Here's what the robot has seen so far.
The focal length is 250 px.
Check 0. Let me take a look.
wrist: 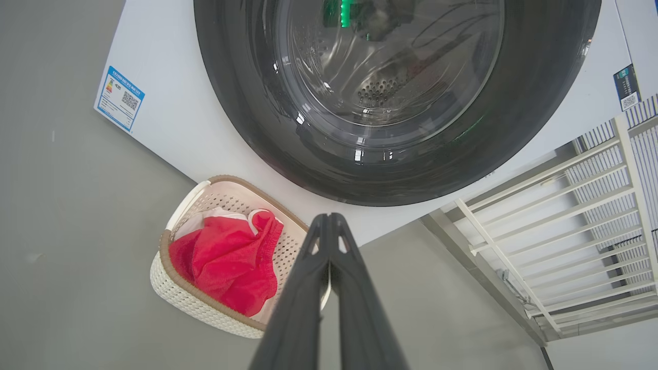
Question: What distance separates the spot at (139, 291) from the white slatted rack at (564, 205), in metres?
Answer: About 2.110 m.

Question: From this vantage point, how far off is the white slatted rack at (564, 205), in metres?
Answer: Close to 1.504 m.

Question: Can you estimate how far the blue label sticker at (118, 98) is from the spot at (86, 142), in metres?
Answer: Looks like 0.101 m.

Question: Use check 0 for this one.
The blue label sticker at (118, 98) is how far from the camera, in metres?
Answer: Depth: 0.453 m.

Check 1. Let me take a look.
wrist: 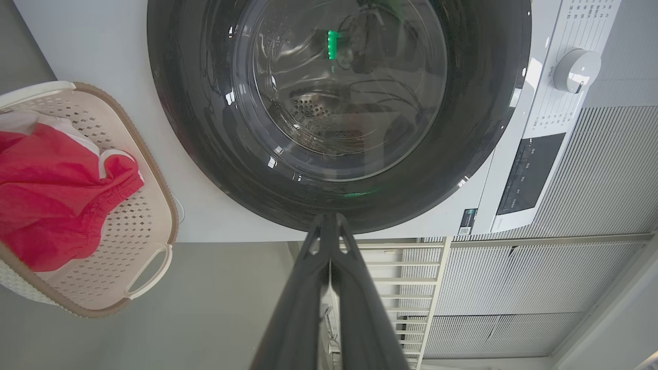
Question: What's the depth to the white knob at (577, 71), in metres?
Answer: The camera is 0.314 m from the white knob at (577, 71).

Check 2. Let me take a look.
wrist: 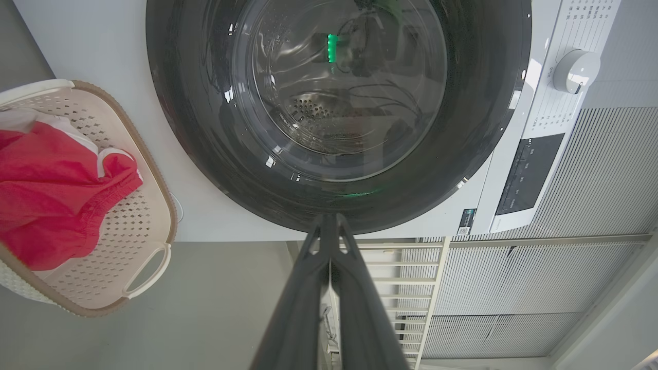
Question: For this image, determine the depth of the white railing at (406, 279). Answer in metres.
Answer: It's about 1.921 m away.

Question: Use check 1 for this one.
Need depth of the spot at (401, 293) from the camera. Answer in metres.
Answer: It's about 1.963 m away.

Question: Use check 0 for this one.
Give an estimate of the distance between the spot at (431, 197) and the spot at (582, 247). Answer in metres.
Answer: ~1.925 m

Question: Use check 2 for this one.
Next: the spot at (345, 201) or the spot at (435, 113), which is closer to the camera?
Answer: The spot at (435, 113) is nearer.

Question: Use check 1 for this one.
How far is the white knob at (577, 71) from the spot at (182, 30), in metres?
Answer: About 0.542 m, straight-line.

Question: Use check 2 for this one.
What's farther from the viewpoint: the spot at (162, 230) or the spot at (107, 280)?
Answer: Probably the spot at (162, 230).

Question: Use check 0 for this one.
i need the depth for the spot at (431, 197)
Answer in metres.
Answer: Somewhere near 0.437 m.

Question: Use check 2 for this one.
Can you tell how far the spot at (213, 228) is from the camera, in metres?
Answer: Roughly 0.515 m from the viewpoint.

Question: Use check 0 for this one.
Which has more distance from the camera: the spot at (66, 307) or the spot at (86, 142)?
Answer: the spot at (86, 142)

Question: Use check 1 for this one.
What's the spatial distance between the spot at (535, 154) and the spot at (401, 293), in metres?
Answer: They're about 1.810 m apart.

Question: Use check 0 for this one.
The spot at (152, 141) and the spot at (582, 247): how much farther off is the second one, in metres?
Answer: Estimated 1.067 m.

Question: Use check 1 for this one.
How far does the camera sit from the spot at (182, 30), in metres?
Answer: I'd say 0.337 m.

